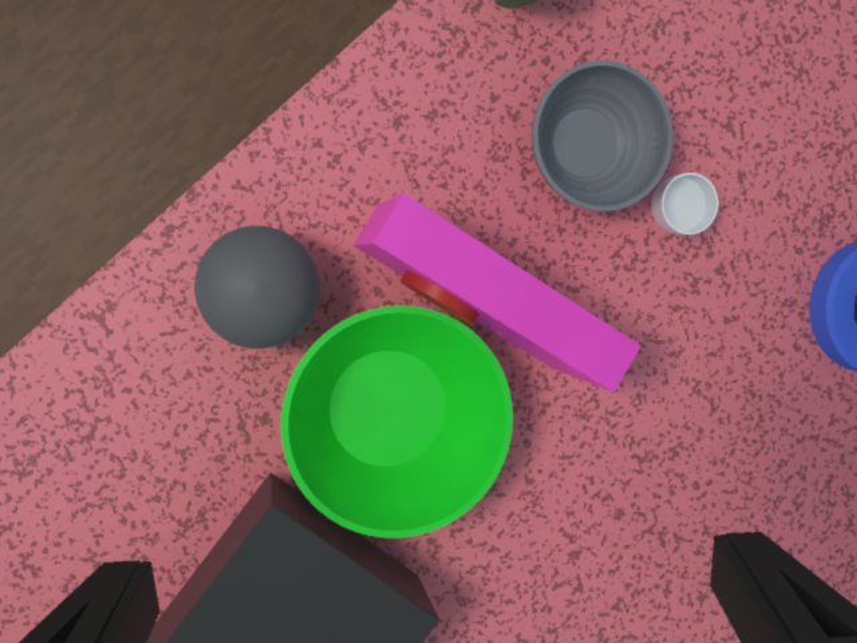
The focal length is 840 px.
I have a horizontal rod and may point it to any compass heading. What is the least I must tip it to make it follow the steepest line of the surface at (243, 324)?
38 deg.
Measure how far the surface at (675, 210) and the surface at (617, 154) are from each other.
5.3 centimetres.
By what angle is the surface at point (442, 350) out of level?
58 deg.
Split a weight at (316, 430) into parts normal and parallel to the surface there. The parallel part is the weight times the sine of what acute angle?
57 deg.
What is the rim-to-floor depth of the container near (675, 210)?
1.2 centimetres.
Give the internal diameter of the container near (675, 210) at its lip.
3.5 centimetres.
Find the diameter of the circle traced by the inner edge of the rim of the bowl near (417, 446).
12.1 centimetres.
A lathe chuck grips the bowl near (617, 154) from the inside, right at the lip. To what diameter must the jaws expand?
8.0 centimetres.
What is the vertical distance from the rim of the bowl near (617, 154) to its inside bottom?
2.9 centimetres.
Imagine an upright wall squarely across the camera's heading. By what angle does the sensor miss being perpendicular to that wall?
12 deg.
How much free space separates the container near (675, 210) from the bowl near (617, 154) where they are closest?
1.6 centimetres.
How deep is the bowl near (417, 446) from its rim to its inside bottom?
4.4 centimetres.
